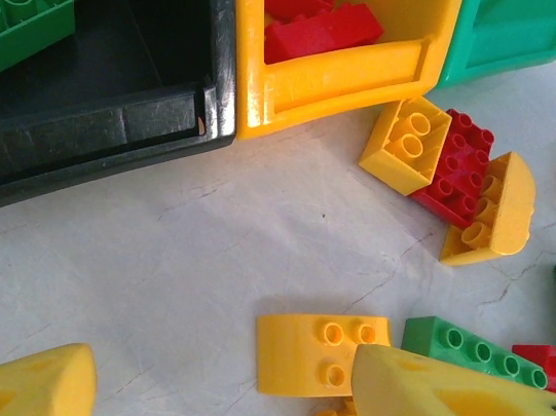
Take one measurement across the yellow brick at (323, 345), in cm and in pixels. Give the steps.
Real span ≈ 3.1 cm
Edges: (323, 315), (323, 395)
Apparent span = 395 - 315 = 80 px
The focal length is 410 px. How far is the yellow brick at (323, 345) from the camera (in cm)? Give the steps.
Distance = focal length * real span / apparent span = 410 * 3.1 / 80 = 15.9 cm
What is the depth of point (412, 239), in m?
0.216
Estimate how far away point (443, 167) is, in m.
0.209
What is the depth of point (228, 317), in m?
0.175
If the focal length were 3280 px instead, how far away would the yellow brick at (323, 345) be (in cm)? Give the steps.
Distance = focal length * real span / apparent span = 3280 * 3.1 / 80 = 127.1 cm
